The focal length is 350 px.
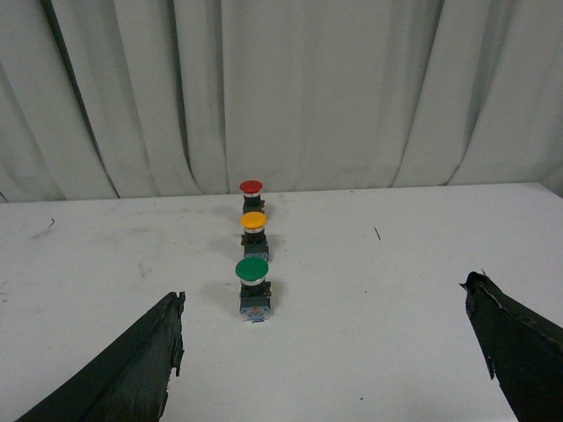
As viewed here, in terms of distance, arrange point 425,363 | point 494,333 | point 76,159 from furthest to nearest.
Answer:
point 76,159 > point 425,363 > point 494,333

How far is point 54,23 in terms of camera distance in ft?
1.795

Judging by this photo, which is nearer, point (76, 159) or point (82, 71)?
point (82, 71)

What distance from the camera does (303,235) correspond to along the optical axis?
0.592 m

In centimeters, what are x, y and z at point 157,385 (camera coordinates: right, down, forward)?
(-3.0, 4.2, 8.5)

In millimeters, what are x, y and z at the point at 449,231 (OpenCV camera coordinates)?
(282, 28, 588)

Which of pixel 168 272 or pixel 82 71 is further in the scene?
pixel 82 71

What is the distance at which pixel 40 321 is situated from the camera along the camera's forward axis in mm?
448

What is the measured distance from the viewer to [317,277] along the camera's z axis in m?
0.501

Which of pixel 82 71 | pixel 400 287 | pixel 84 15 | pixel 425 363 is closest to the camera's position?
pixel 425 363

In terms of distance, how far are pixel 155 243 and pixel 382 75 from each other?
18.44 inches

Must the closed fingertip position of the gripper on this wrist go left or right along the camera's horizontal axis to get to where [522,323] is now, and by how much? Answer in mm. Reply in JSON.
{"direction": "right", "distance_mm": 46}

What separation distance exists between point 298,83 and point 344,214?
0.244 m

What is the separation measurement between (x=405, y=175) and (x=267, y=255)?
0.353 m

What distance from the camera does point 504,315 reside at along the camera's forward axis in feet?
0.275

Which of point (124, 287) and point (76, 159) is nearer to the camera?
point (124, 287)

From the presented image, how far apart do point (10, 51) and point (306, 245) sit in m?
0.558

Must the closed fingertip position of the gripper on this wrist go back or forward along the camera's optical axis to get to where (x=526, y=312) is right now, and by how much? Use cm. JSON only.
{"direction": "back", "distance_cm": 1.8}

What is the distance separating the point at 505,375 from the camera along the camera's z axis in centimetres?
8.6

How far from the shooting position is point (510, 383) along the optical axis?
3.30 inches

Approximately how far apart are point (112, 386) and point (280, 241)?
20.23 inches

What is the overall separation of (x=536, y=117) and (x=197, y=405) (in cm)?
71.1

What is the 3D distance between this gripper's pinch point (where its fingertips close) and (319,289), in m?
0.390

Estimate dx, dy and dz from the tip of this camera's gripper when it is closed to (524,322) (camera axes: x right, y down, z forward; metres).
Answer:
(0.047, 0.002, -0.022)

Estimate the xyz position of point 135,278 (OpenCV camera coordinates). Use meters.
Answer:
(-0.216, 0.093, 0.514)

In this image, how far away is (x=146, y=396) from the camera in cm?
7.9

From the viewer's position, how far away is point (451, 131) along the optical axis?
0.636 meters
